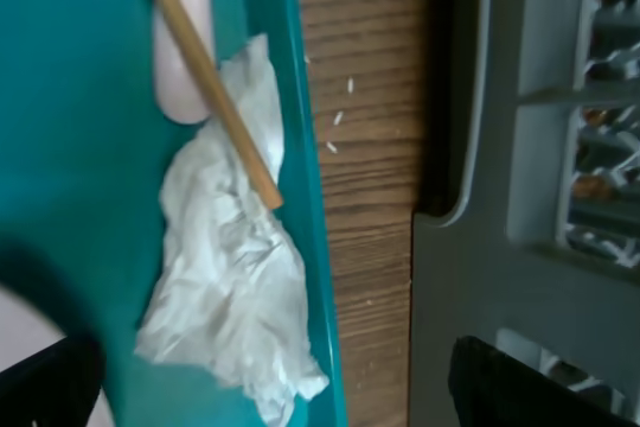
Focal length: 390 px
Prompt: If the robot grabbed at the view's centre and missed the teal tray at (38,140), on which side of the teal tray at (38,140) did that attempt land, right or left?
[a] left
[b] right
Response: b

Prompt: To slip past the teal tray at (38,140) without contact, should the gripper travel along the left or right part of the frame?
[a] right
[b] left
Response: a

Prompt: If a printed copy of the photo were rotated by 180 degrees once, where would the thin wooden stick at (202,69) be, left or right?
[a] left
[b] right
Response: b

